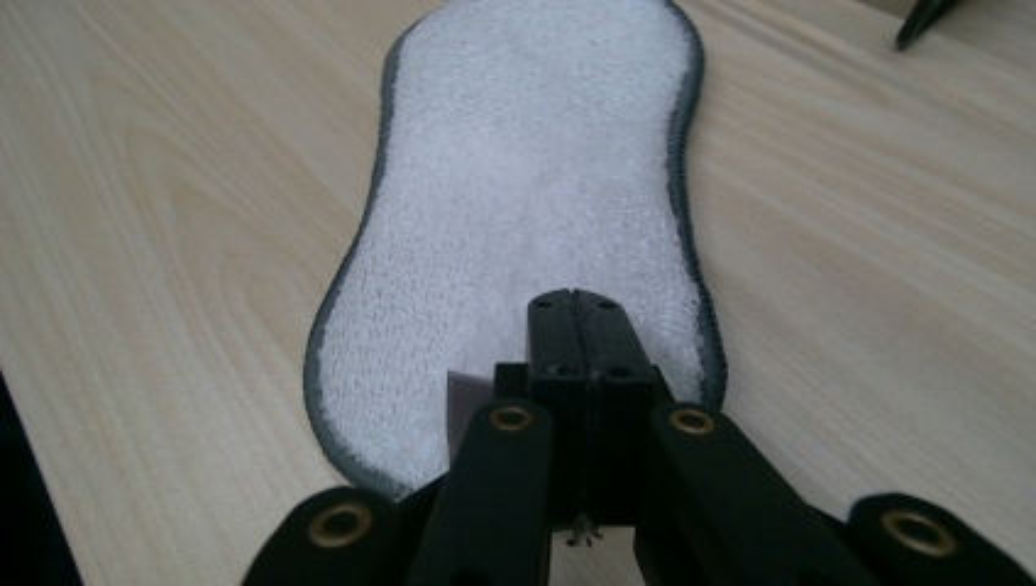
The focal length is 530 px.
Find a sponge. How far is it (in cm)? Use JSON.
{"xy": [526, 203], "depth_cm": 15.0}
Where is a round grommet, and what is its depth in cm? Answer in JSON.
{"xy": [343, 521], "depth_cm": 5.7}
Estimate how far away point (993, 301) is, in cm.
12.3
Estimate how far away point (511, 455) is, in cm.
6.2
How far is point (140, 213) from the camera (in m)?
0.175
